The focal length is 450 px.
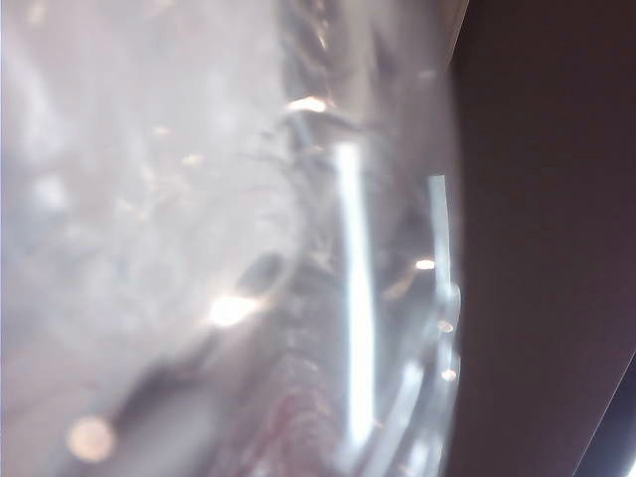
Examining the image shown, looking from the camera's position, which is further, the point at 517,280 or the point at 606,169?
the point at 517,280

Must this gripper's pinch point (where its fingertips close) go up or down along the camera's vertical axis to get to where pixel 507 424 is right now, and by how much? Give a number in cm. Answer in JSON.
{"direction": "down", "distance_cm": 19.9}

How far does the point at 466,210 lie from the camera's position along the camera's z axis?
55.4 cm

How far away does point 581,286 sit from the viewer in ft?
1.69

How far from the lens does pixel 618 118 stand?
18.78 inches

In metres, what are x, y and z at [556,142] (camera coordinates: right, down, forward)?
(0.258, -0.105, 0.505)

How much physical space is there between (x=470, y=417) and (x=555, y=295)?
19.5cm

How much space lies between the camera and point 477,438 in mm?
590

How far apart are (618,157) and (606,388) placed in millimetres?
260

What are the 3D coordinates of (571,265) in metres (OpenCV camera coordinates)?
(0.282, 0.033, 0.516)

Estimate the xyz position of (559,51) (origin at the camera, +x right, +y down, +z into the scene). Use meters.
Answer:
(0.255, -0.201, 0.491)

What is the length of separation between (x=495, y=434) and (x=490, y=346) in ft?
0.38

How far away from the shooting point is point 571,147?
0.50 meters

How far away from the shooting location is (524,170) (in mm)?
522

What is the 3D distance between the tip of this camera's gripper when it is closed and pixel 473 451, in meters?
0.59

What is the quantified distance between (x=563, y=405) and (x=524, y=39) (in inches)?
16.81

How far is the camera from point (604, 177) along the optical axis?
490mm

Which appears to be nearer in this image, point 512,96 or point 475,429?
point 512,96

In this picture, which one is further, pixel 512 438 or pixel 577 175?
pixel 512 438

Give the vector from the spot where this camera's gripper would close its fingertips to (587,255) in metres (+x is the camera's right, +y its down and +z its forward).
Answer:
(0.304, -0.016, 0.411)

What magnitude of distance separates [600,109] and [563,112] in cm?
3.5

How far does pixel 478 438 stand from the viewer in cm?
58.9

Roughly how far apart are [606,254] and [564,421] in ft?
0.68

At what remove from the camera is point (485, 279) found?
558mm
